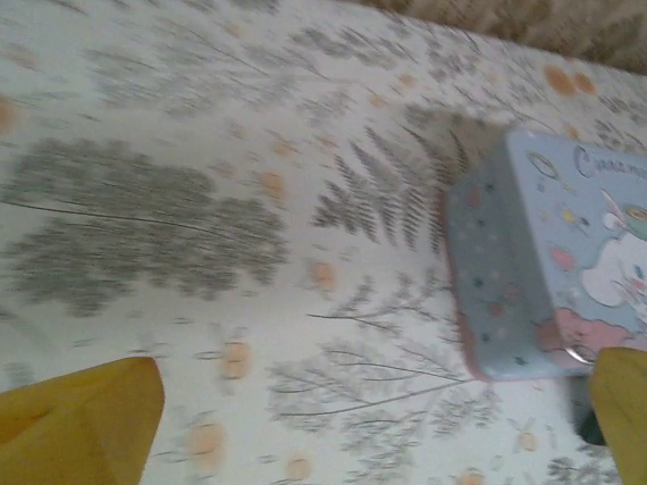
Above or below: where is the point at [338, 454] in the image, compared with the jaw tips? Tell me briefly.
In the image, the point at [338, 454] is below the jaw tips.
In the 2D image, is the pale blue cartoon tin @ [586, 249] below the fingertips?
No.
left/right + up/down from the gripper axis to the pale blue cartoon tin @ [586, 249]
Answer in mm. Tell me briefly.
Shift 110 mm right and 43 mm down.
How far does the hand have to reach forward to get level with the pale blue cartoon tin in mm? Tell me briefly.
Close to 126 mm.
